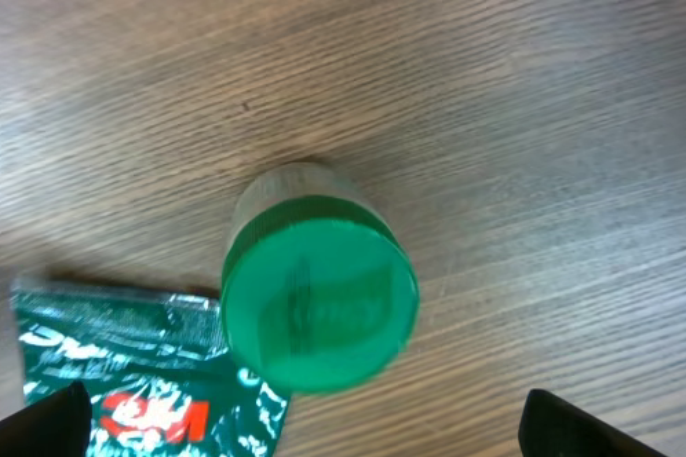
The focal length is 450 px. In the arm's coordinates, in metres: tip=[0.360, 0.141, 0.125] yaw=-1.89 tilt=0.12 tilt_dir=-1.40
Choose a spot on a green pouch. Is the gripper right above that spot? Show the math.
Green pouch: pixel (189, 413)
Where the gripper would land: (288, 297)
Gap right in the image ≈ -0.050 m
Gap up in the image ≈ -0.107 m
Image right, in the arm's axes = (cos(yaw), sin(yaw)) = (cos(-1.89), sin(-1.89)) = (-0.314, -0.949)
Image up, in the arm's axes = (-sin(yaw), cos(yaw)) = (0.949, -0.314)
Move = gap right × image right + gap up × image up = -0.050 × (-0.314, -0.949) + (-0.107) × (0.949, -0.314) = (-0.086, 0.081) m
New position = tip + move = (0.360, 0.141) + (-0.086, 0.081) = (0.274, 0.222) m
Length of the move = √((-0.086)² + 0.081²) = 0.118 m
Lined up (within 0.02 m)? 0.118 ≥ 0.02, so no
